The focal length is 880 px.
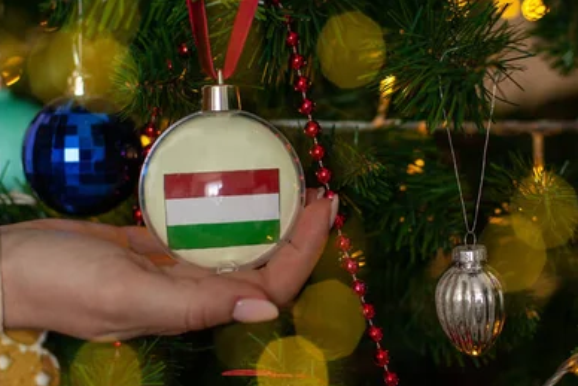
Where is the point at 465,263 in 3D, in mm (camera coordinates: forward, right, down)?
(598, 119, 47)

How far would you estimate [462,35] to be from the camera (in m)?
0.58

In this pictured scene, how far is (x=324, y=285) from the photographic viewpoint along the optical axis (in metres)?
0.73

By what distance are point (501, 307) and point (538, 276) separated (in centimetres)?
16

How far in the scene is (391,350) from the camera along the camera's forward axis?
2.74 feet

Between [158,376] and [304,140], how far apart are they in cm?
22

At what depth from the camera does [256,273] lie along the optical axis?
0.58 meters

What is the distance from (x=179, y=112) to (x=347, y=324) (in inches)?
9.1

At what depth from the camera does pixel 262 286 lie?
1.86 ft

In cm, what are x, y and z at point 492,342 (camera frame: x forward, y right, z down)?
(61, 14, 10)

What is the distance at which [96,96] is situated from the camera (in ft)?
2.23

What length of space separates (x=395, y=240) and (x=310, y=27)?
0.66ft

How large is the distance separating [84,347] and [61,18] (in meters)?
0.24

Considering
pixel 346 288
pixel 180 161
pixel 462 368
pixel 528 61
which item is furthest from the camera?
pixel 528 61

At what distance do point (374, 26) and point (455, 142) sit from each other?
320 mm

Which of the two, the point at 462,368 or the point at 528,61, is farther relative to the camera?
the point at 528,61

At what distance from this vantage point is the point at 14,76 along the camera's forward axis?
100 centimetres

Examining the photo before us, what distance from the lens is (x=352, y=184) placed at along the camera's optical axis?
64cm

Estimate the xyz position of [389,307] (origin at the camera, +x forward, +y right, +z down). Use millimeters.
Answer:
(776, 88, 100)

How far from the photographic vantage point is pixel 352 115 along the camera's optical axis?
0.79 m

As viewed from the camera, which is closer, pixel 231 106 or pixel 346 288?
pixel 231 106

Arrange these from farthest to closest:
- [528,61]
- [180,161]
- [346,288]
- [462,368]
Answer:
[528,61], [462,368], [346,288], [180,161]
